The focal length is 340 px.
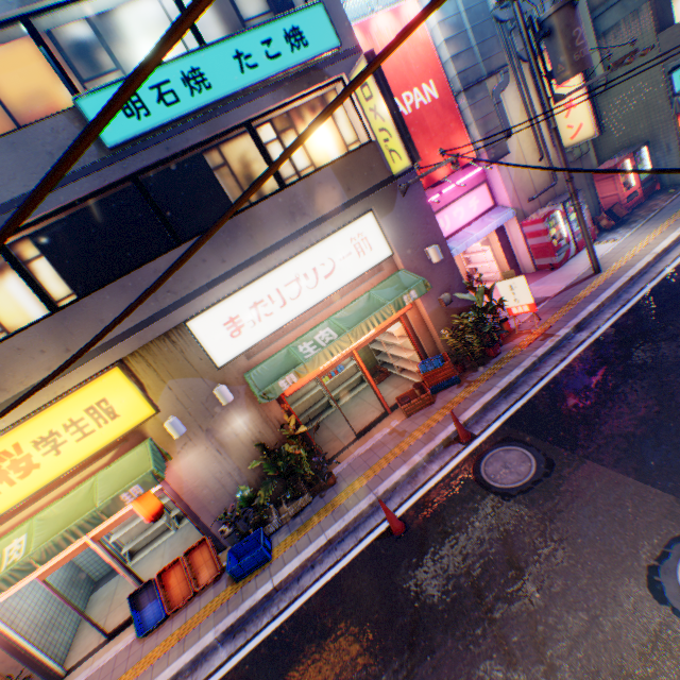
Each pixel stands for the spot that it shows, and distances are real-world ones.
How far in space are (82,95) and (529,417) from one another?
11.2 meters

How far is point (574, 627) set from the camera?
4.33 m

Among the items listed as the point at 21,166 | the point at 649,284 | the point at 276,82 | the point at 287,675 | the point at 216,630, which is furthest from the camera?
the point at 649,284

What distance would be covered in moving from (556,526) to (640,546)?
3.36 feet

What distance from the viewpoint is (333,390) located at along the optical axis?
12531 mm

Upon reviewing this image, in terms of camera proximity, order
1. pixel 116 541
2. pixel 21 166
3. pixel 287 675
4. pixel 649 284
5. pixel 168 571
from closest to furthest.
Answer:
1. pixel 287 675
2. pixel 21 166
3. pixel 168 571
4. pixel 649 284
5. pixel 116 541

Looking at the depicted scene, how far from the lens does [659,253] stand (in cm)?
1034

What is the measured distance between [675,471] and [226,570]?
8554mm

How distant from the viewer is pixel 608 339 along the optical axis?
27.9 ft

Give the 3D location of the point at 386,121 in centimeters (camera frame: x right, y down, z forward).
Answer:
(110, -519, 808)

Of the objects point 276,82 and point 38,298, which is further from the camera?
point 276,82

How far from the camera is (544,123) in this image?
12930 millimetres

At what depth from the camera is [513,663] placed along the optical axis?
433 centimetres

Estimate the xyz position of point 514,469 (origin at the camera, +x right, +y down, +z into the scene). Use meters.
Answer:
(3.45, 2.55, 6.71)

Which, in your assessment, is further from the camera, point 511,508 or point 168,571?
point 168,571

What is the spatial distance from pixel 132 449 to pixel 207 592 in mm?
3689

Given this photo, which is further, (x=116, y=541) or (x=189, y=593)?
(x=116, y=541)

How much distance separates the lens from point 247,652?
6281mm

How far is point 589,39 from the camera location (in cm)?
1330

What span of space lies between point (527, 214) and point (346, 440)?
10955 millimetres

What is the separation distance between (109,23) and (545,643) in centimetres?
1301

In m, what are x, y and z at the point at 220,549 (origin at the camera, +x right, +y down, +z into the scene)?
(-3.08, 5.41, 8.77)

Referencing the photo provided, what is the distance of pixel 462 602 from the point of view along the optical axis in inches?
205
